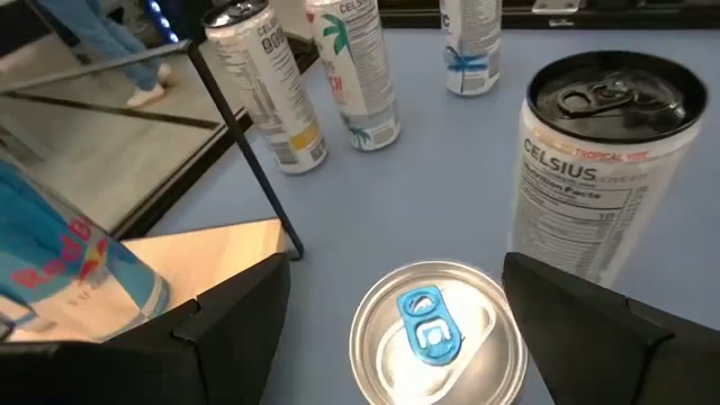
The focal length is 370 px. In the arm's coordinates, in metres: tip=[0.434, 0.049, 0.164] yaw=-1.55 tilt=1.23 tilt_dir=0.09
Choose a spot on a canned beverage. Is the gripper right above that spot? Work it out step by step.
Canned beverage: pixel (613, 107)
Spot straight below the gripper: (426, 393)
Offset right in the picture ≈ 0.081 m
Offset up in the picture ≈ 0.045 m
Picture right, in the arm's axes = (cos(yaw), sin(yaw)) = (cos(-1.55), sin(-1.55)) = (0.021, -1.000)
Picture up, in the arm's axes = (-sin(yaw), cos(yaw)) = (1.000, 0.021)
Move = offset right · picture right + offset up · picture up = 0.081 · (0.021, -1.000) + 0.045 · (1.000, 0.021) = (0.047, -0.080) m
Goal = tip + move = (0.434, 0.049) + (0.047, -0.080) = (0.481, -0.031) m
Length of the move = √(0.047² + (-0.080)²) = 0.093 m
Lined up (within 0.02 m)? 0.093 ≥ 0.02, so no
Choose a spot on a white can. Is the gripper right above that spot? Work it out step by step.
White can: pixel (468, 16)
Spot straight below the gripper: (426, 393)
Offset right in the picture ≈ 0.086 m
Offset up in the picture ≈ 0.297 m
Picture right, in the arm's axes = (cos(yaw), sin(yaw)) = (cos(-1.55), sin(-1.55)) = (0.021, -1.000)
Picture up, in the arm's axes = (-sin(yaw), cos(yaw)) = (1.000, 0.021)
Move = offset right · picture right + offset up · picture up = 0.086 · (0.021, -1.000) + 0.297 · (1.000, 0.021) = (0.299, -0.080) m
Goal = tip + move = (0.434, 0.049) + (0.299, -0.080) = (0.733, -0.031) m
Length of the move = √(0.299² + (-0.080)²) = 0.310 m
Lined up (within 0.02 m)? 0.310 ≥ 0.02, so no
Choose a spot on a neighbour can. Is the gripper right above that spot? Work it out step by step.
Neighbour can: pixel (243, 29)
Spot straight below the gripper: (426, 393)
Offset right in the picture ≈ -0.094 m
Offset up in the picture ≈ 0.220 m
Picture right, in the arm's axes = (cos(yaw), sin(yaw)) = (cos(-1.55), sin(-1.55)) = (0.021, -1.000)
Picture up, in the arm's axes = (-sin(yaw), cos(yaw)) = (1.000, 0.021)
Move = offset right · picture right + offset up · picture up = -0.094 · (0.021, -1.000) + 0.220 · (1.000, 0.021) = (0.218, 0.099) m
Goal = tip + move = (0.434, 0.049) + (0.218, 0.099) = (0.652, 0.148) m
Length of the move = √(0.218² + 0.099²) = 0.239 m
Lined up (within 0.02 m)? 0.239 ≥ 0.02, so no
